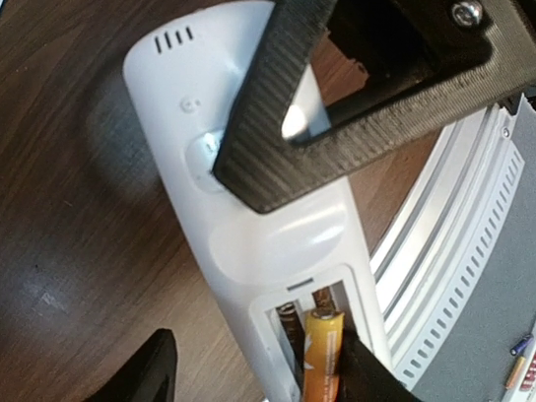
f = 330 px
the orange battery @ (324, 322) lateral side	Right.
